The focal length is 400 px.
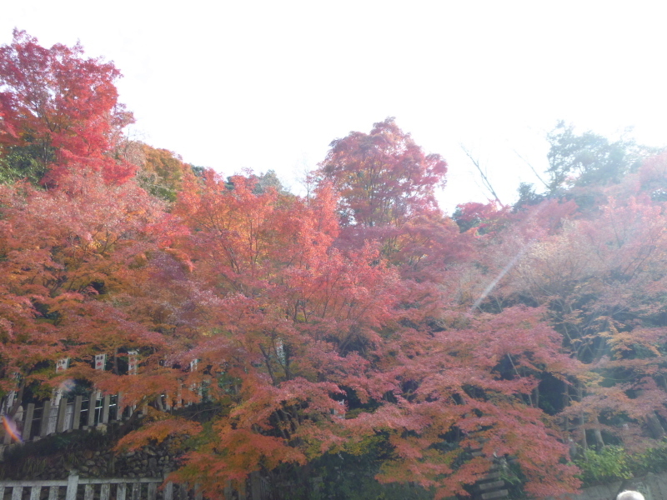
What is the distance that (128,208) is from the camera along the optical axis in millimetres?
11367

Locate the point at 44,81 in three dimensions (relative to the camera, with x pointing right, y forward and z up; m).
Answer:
(-11.14, 15.35, 6.51)

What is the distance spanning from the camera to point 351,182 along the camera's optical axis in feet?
51.1

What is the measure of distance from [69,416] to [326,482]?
6.16 m

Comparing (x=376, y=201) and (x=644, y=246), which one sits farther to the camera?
(x=376, y=201)

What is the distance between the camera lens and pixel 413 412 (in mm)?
7824

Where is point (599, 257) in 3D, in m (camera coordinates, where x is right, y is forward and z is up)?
(7.16, 10.73, -0.21)

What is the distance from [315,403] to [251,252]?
12.8 feet

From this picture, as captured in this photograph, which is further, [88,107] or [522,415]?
[88,107]

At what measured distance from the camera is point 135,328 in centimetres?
782

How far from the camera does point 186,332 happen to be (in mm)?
9086

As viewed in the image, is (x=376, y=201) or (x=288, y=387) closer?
(x=288, y=387)

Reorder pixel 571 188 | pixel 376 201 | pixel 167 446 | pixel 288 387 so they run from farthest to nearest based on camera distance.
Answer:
1. pixel 571 188
2. pixel 376 201
3. pixel 167 446
4. pixel 288 387

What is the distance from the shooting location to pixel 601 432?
11289 mm

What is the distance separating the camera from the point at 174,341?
8375 millimetres

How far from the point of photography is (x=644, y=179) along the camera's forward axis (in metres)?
16.5

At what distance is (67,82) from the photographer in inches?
617

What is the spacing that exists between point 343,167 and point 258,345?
357 inches

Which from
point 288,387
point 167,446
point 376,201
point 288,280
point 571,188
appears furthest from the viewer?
point 571,188

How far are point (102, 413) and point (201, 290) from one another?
4192 mm

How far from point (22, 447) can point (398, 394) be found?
7.97m

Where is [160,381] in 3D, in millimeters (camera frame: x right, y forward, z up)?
(-3312, 7625, -2514)

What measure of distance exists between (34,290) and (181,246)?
360 cm
